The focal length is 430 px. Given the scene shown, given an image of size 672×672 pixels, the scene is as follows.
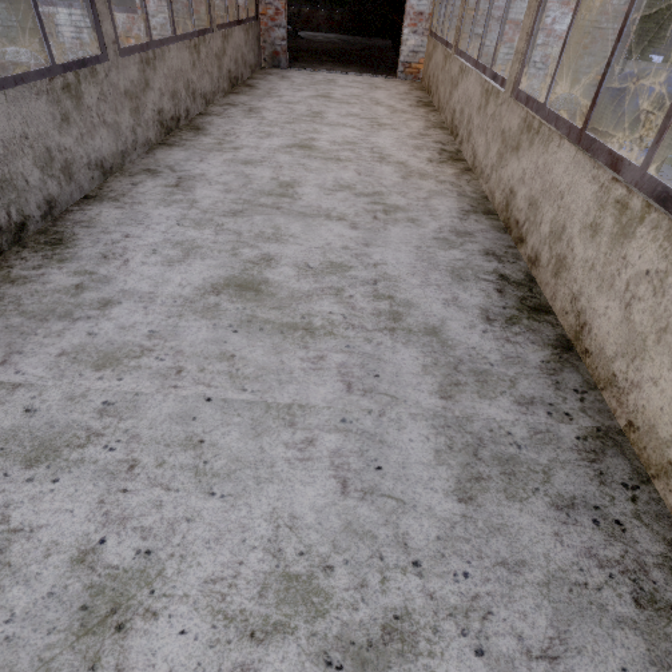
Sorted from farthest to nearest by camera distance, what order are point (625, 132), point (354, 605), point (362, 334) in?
point (625, 132), point (362, 334), point (354, 605)

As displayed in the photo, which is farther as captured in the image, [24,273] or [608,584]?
[24,273]

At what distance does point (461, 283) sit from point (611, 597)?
189 cm

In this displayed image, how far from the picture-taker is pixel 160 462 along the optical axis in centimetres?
162

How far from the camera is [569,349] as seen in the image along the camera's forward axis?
230cm

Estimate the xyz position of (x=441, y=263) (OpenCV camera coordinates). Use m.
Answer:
(0.74, -0.50, 2.98)

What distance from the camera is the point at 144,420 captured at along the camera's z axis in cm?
178

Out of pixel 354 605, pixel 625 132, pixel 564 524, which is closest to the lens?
pixel 354 605

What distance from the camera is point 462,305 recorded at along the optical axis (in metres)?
2.58

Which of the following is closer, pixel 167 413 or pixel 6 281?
pixel 167 413

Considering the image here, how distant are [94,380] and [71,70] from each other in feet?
8.90

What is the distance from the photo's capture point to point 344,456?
168 cm

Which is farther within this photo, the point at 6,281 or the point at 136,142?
the point at 136,142

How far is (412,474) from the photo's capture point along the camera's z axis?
64.1 inches

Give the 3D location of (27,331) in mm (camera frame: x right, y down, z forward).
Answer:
(-1534, -15, 2177)

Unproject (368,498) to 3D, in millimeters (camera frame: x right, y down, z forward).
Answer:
(119, 598, 1538)

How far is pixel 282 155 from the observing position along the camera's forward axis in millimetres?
4688

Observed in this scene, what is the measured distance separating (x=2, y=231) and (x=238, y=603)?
2.72m

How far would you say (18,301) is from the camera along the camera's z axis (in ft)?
7.78

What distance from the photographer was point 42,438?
66.1 inches

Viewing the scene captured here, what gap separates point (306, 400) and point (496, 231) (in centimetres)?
240

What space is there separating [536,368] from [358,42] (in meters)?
16.9

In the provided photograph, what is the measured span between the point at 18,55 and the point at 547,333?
1238cm
